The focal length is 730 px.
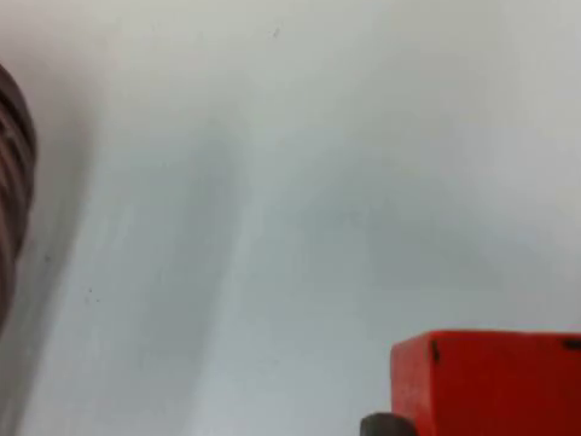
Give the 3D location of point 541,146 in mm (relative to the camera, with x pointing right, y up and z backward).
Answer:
(86, 24, -255)

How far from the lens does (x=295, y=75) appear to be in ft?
0.845

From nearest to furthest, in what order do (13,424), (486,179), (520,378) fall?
(520,378), (13,424), (486,179)

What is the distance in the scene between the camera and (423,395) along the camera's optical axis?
0.104 meters

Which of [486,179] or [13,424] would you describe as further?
[486,179]

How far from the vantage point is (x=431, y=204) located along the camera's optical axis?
25.0 cm

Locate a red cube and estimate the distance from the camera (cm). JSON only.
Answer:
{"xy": [550, 432], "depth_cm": 9.6}

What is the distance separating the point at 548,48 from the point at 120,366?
18.2 centimetres

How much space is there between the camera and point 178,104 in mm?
254

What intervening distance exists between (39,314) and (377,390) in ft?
0.370

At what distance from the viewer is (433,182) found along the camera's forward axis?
0.252 metres

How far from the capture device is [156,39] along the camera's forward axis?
0.847 feet

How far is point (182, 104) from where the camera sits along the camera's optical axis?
0.834 feet

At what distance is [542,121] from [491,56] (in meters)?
0.029

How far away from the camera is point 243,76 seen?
0.257m

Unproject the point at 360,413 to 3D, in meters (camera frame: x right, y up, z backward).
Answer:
(0.023, -0.064, -0.236)

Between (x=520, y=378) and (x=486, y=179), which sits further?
(x=486, y=179)

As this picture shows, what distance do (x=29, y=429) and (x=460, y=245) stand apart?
0.152 meters
